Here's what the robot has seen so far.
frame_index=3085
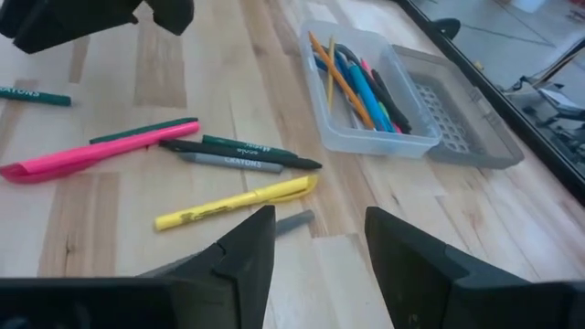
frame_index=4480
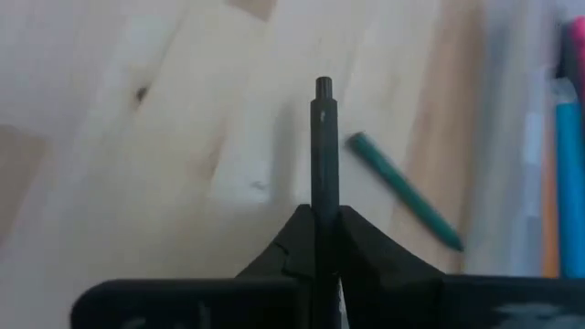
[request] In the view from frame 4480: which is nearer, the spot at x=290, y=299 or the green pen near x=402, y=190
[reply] the spot at x=290, y=299
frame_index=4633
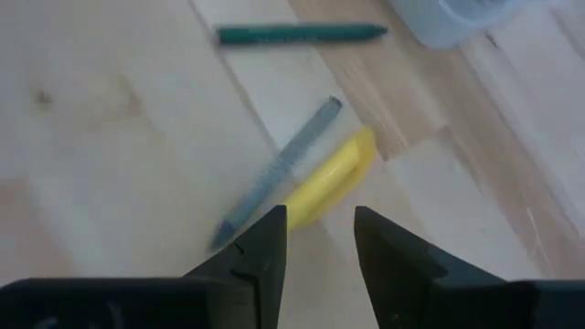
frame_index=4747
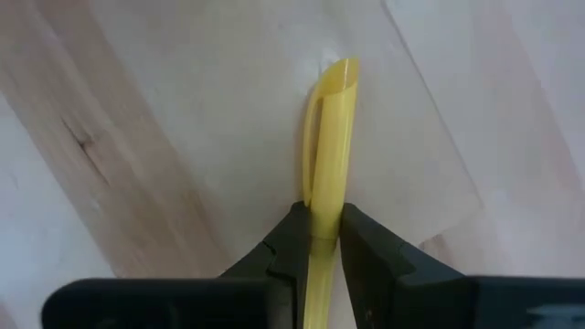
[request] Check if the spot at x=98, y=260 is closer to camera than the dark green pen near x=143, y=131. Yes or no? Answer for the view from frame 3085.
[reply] yes
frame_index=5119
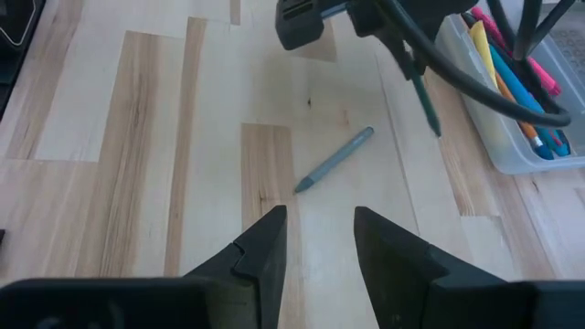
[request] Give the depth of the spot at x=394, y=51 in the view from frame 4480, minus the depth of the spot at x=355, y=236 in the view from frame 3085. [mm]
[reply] -103 mm
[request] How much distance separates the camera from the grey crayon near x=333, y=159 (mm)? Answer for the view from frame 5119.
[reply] 228 mm
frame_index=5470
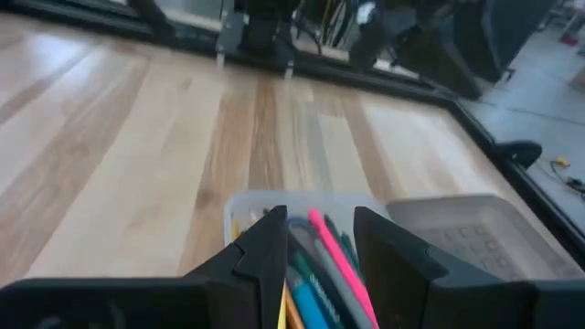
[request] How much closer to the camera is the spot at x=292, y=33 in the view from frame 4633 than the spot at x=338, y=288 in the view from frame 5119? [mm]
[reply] 43 mm
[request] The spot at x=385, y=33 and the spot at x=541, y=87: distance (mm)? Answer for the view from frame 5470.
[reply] 4856 mm
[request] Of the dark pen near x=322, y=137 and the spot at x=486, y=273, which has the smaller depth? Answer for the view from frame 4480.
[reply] the dark pen near x=322, y=137
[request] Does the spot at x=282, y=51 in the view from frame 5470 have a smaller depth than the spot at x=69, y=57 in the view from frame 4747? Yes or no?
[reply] no
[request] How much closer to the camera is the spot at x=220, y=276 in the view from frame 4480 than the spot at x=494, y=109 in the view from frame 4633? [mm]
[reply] 52 mm
